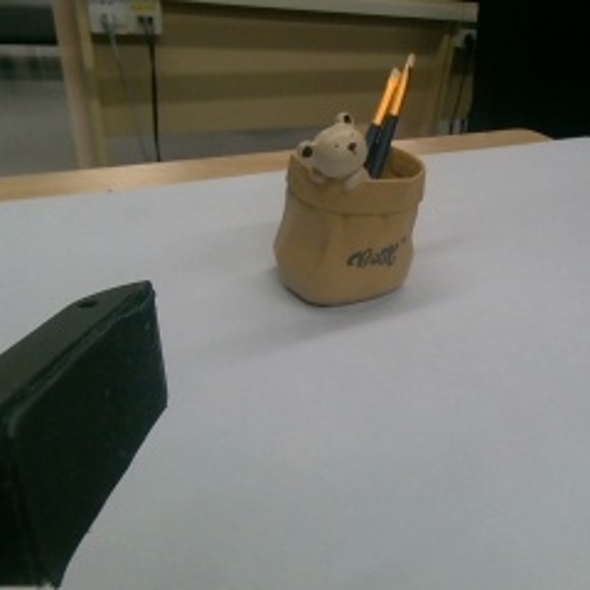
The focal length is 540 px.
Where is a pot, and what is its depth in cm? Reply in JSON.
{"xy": [347, 232], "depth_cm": 28.5}
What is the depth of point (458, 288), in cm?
34.8
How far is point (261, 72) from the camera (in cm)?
162.0
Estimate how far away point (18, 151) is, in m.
2.20
